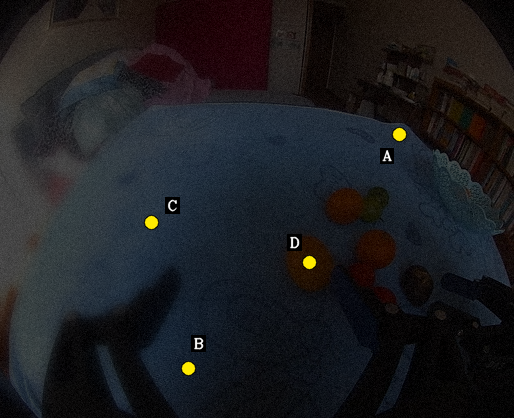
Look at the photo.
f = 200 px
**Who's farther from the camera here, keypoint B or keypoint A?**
keypoint A

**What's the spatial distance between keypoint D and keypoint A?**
~20.7 in

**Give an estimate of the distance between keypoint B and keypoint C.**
~5.4 in

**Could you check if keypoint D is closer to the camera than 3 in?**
no

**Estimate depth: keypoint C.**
~7.0 in

